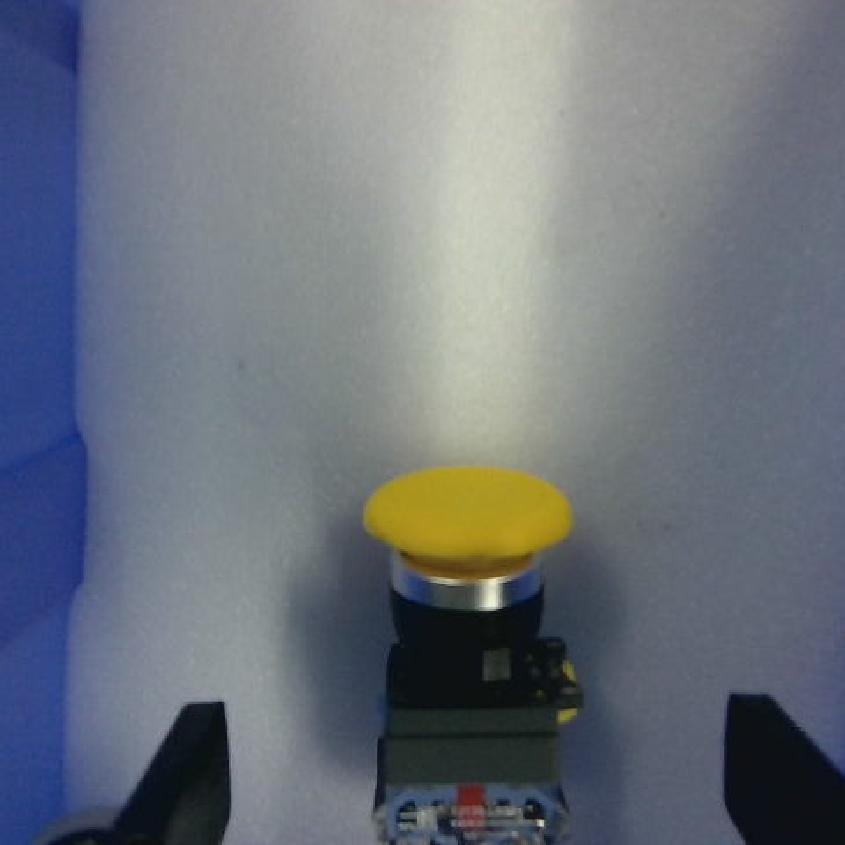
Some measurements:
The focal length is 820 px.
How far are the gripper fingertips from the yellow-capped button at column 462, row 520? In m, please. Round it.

0.04 m in a straight line.

